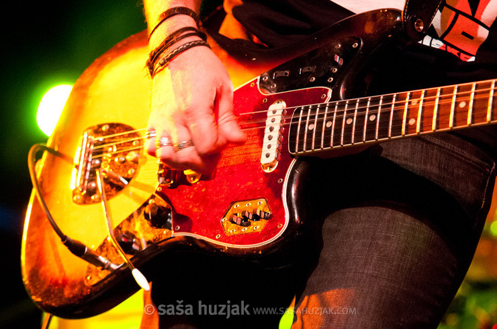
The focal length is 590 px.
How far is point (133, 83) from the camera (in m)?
0.846
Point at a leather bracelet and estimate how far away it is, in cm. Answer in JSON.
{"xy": [170, 42], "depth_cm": 73.6}
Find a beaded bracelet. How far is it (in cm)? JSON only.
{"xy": [177, 53], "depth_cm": 72.0}
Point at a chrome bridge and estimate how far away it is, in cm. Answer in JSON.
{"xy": [106, 159], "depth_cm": 79.7}
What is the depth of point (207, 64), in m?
0.699
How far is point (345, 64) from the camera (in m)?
0.661
